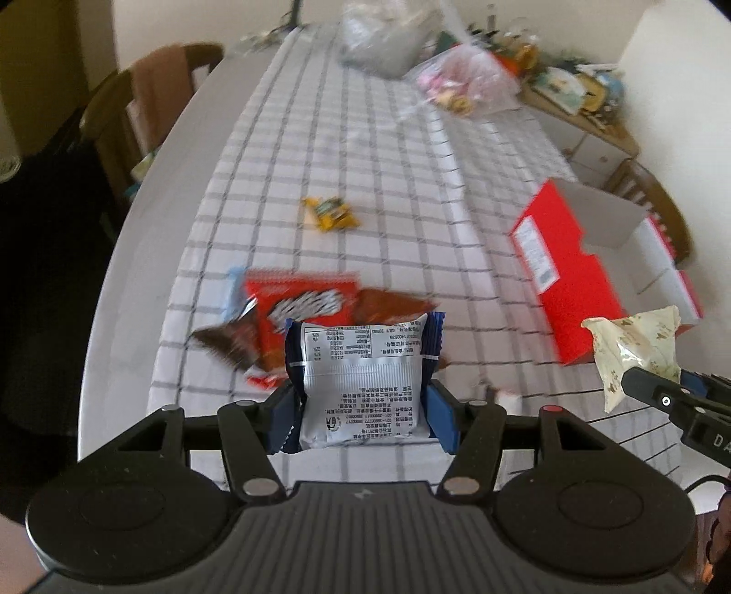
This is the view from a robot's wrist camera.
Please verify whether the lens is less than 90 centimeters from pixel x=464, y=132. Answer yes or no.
yes

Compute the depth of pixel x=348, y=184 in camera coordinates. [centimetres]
It's 41.6 centimeters away.

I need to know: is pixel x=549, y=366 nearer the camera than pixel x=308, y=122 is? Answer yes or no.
yes

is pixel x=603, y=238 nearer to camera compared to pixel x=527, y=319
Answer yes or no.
no

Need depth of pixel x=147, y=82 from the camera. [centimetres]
It's roughly 52.2 centimeters from the lens.

